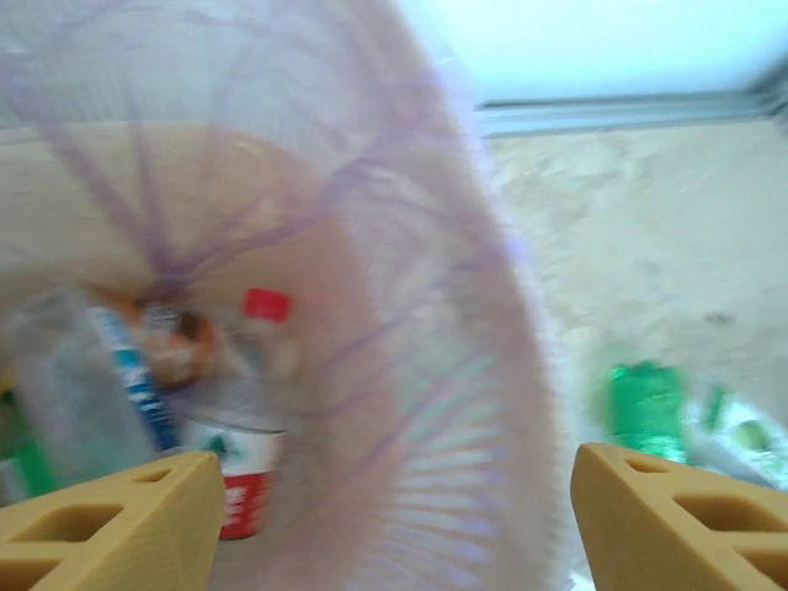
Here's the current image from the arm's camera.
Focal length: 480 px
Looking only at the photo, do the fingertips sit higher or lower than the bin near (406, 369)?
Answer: lower
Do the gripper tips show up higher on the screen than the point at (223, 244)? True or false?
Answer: false
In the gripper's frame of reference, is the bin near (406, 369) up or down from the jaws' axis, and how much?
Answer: 0.030 m down
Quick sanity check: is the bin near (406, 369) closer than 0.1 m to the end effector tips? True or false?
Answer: true
